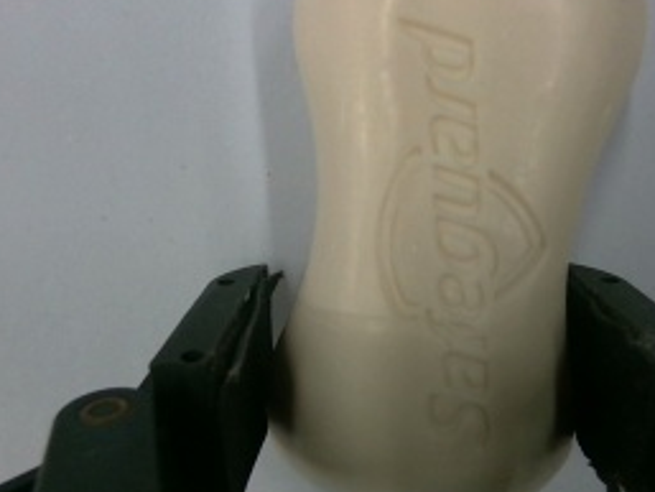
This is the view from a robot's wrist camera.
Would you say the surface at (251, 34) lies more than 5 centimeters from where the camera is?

Yep.

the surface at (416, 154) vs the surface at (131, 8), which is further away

Comparing the surface at (416, 154) with the surface at (131, 8), the object at greater depth is the surface at (131, 8).

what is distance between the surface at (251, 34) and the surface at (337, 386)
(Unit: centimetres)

distance from the surface at (251, 34) to the surface at (337, 386) is roughly 6.8 centimeters

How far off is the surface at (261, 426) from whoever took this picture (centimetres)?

The range from the camera to the surface at (261, 426) is 8.4 centimeters.

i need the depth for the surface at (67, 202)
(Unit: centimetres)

In this image, the depth of the surface at (67, 202) is roughly 11.4 centimeters.

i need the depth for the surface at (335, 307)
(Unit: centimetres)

The distance from the camera to the surface at (335, 307) comes out to 7.7 centimeters.

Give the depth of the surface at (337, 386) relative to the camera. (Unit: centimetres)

The camera sees the surface at (337, 386) at a depth of 7.6 centimeters.

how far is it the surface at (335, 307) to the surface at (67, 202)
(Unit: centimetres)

Between the surface at (335, 307) and the surface at (67, 202), the distance is 6.7 centimeters.

